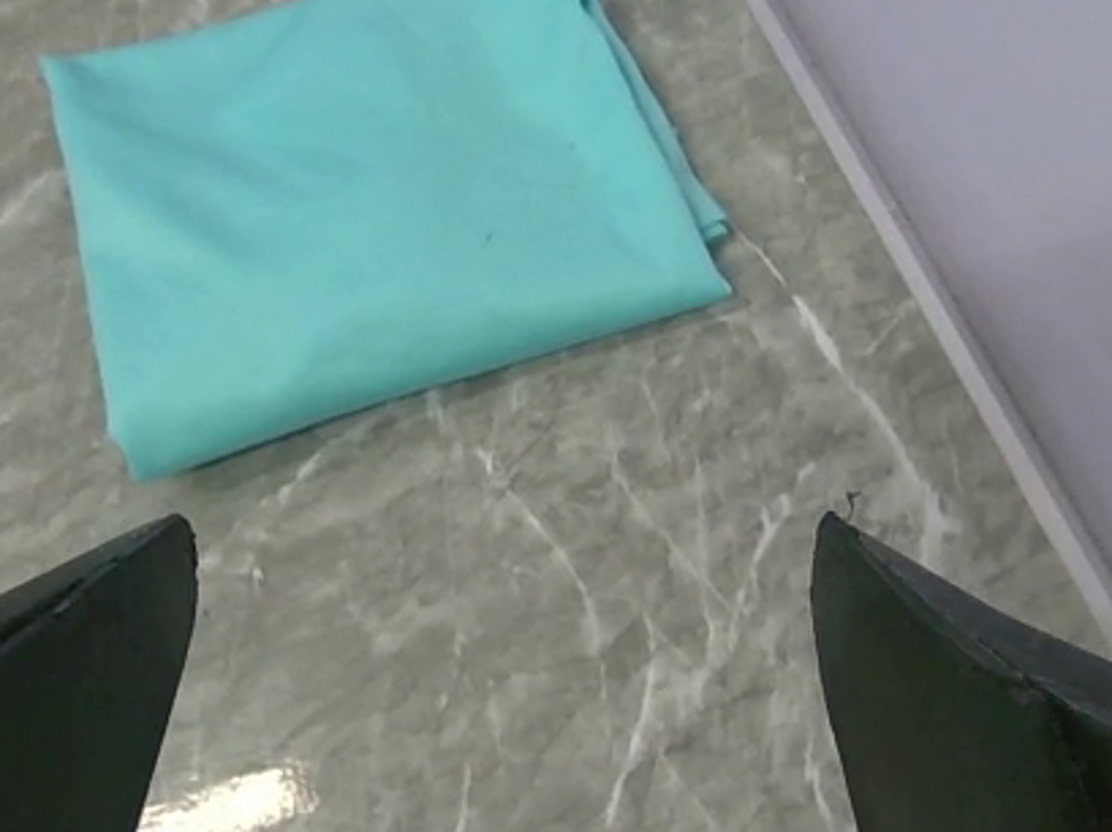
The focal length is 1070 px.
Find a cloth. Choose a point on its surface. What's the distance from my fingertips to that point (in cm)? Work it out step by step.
Where the fingertips would meet: at (496, 548), depth ≈ 14.9 cm
Cloth: at (409, 178), depth ≈ 39.0 cm
Forward = object depth − fingertip depth = 39.0 − 14.9 = 24.1 cm
Right of the fingertips ≈ -4.0 cm
Down from the fingertips ≈ -10.5 cm
Straight-line distance = √(forward² + right² + down²) = √(24.1² + (-4.0)² + (-10.5)²) = 26.6 cm
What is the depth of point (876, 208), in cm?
41.2
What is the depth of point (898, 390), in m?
0.384
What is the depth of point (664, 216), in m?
0.389
